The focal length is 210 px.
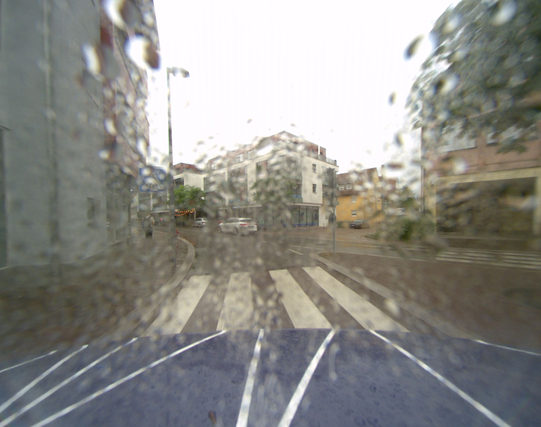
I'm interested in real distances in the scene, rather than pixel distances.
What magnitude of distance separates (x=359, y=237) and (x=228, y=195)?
939 inches

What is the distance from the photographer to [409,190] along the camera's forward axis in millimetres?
48379

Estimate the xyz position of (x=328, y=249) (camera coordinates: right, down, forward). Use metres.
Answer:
(2.68, 1.70, 9.95)

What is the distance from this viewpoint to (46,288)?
14.2 ft

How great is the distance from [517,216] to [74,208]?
2337 cm

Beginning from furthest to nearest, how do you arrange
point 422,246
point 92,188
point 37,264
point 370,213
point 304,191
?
point 370,213 → point 304,191 → point 422,246 → point 92,188 → point 37,264

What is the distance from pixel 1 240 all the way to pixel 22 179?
1319mm

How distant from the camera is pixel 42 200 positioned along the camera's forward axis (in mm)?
4380

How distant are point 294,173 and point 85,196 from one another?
24.8 meters

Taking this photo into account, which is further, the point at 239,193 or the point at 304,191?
the point at 239,193

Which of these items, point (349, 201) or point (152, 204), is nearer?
point (349, 201)

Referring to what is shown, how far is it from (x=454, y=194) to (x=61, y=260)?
77.0ft

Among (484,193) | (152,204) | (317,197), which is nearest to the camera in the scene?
(484,193)

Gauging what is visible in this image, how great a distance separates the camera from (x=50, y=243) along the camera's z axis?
4335 mm

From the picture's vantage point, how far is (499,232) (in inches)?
602

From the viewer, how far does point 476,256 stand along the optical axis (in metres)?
8.39

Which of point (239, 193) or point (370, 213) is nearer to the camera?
point (239, 193)

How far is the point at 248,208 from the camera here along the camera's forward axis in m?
36.2

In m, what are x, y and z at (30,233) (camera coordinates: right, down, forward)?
(-5.11, 0.44, 4.31)

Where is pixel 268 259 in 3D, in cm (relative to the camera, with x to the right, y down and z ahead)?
(-8, 177, 805)

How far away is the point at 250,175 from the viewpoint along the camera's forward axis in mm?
31210

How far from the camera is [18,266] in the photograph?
14.0 feet

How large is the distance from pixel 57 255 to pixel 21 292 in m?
1.00
